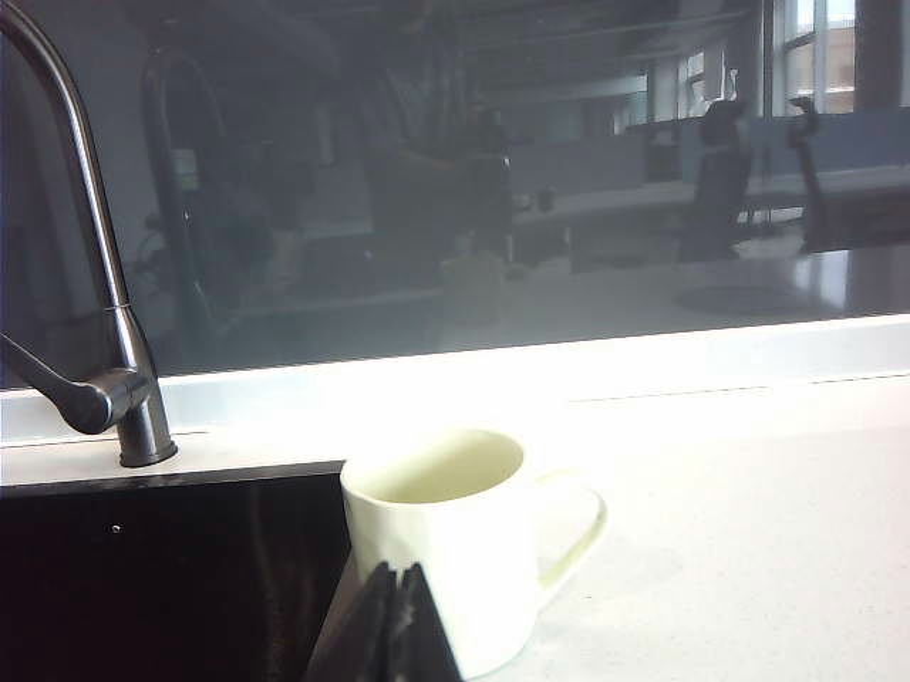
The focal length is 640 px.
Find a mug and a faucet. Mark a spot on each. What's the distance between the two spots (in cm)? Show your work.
Mug: at (447, 505), depth ≈ 26.5 cm
Faucet: at (121, 397), depth ≈ 53.6 cm
Offset in the image plane ≈ 27.6 cm
Depth offset = 53.6 - 26.5 = 27.1 cm
Total distance = sqrt(offset in the image plane^2 + depth offset^2) = sqrt(27.6^2 + 27.1^2) = 38.7 cm
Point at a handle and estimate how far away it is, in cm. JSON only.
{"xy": [570, 561], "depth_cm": 31.4}
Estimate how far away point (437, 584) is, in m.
0.275
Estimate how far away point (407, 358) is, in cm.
63.4
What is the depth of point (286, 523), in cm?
48.5
